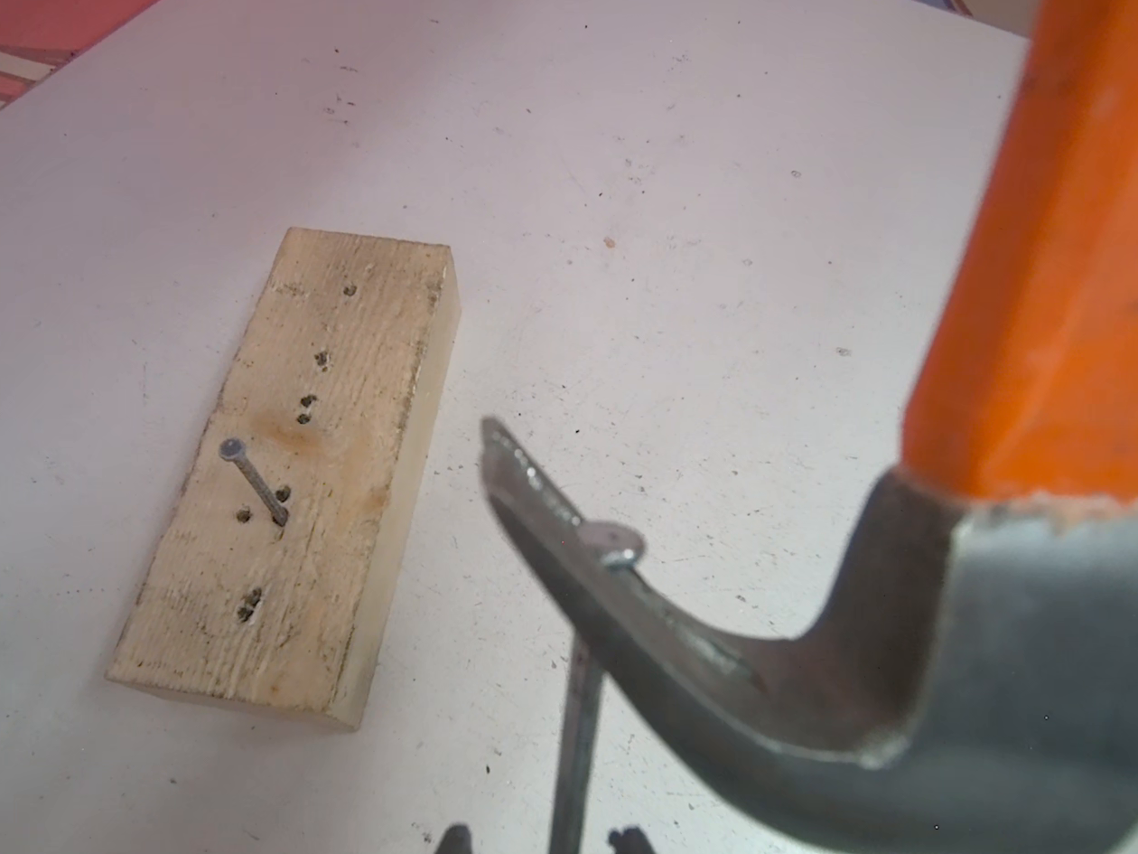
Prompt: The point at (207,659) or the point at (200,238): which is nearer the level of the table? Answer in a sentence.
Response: It's the point at (200,238).

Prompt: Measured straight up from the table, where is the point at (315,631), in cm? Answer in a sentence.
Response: Its height is 3.8cm.

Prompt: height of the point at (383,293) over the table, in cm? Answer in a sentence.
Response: Its height is 3.8cm.

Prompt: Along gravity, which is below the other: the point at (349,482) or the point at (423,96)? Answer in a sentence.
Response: The point at (423,96) is lower.

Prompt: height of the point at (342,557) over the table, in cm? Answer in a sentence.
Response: It's 3.8cm up.

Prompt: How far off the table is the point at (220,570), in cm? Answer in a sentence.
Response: It's 3.8cm up.

